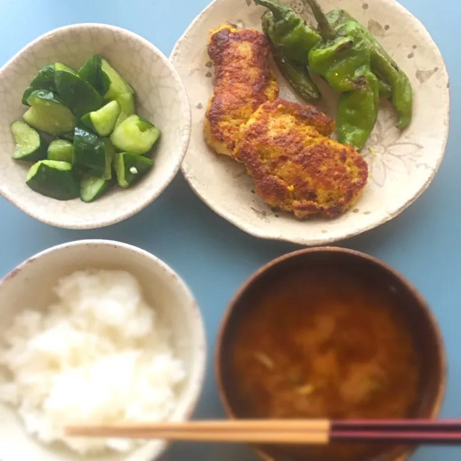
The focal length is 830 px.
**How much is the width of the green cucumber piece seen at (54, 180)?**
approx. 2.1 centimeters

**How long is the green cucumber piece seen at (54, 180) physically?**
approx. 3.1 centimeters

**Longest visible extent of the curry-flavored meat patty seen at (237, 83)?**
approx. 7.8 centimeters

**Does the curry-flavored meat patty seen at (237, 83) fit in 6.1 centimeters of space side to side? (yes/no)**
yes

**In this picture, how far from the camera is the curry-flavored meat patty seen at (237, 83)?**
approx. 51.0 centimeters

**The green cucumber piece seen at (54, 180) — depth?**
approx. 48.3 centimeters

